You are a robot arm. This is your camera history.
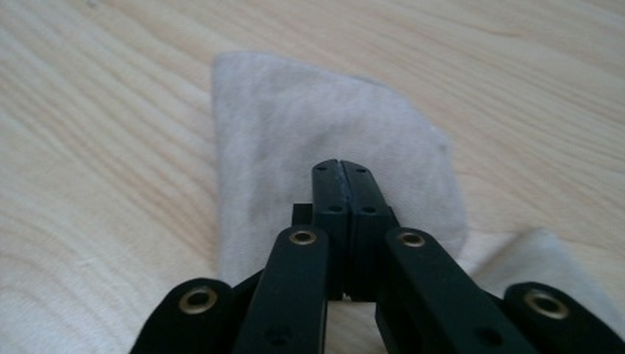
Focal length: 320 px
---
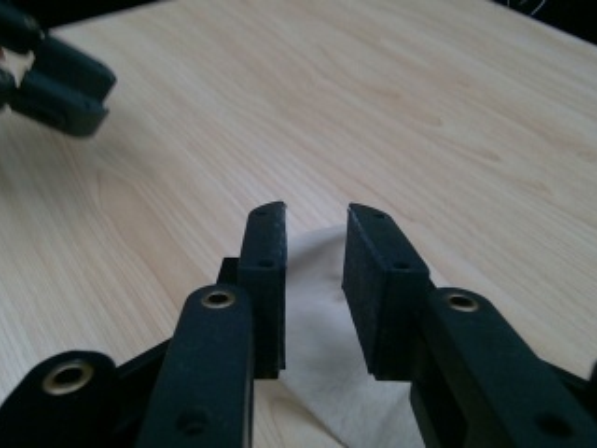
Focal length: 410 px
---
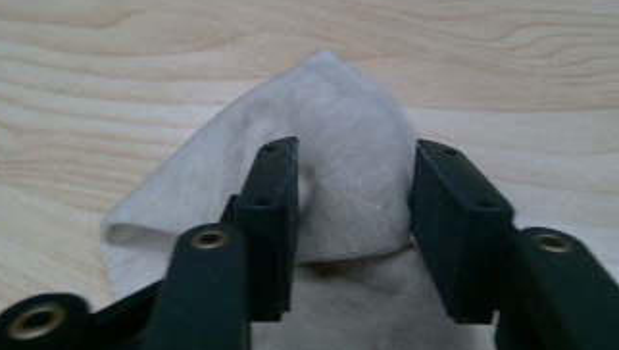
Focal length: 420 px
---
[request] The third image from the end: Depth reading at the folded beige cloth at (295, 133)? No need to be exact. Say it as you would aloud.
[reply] eleven centimetres
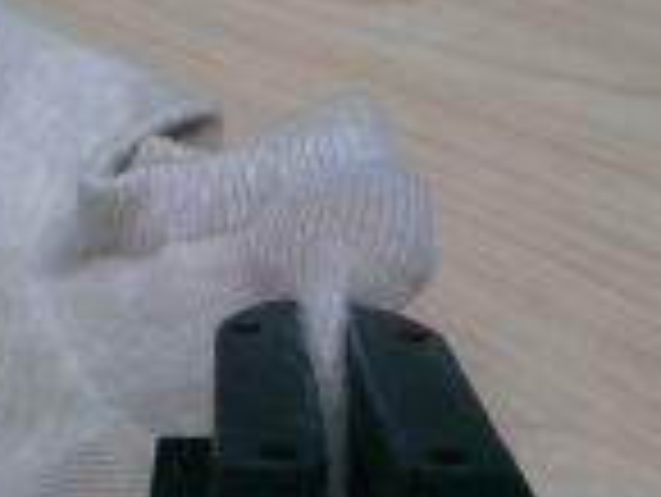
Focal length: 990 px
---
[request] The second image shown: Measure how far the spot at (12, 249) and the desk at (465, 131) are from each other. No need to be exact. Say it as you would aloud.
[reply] thirty centimetres
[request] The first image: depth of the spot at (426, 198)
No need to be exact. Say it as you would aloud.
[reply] ten centimetres
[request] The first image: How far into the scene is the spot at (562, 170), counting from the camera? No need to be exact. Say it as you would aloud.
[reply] thirteen centimetres
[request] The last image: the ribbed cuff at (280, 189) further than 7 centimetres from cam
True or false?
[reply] true
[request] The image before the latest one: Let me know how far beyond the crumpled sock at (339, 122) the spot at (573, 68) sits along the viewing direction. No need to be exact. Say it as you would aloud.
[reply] three centimetres
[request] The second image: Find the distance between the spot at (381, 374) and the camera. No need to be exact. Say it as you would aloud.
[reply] eight centimetres
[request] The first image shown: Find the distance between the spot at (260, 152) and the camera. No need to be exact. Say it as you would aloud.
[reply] ten centimetres
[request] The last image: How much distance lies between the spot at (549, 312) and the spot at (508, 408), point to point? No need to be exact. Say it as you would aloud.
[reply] two centimetres
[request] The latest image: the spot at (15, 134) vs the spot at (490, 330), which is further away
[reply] the spot at (490, 330)
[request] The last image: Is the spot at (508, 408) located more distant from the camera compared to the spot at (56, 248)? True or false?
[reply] true
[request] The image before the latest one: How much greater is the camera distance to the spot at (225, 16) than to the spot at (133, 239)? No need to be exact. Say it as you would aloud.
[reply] six centimetres
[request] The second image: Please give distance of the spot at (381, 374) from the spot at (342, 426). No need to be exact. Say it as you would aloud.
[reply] ten centimetres
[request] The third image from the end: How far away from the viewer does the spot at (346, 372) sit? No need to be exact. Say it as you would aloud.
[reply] eighteen centimetres
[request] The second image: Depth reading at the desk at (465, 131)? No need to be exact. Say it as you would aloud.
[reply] thirty-one centimetres
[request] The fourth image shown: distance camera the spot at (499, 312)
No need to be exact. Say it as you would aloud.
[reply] eighteen centimetres
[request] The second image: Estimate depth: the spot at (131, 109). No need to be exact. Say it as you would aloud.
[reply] twenty-nine centimetres
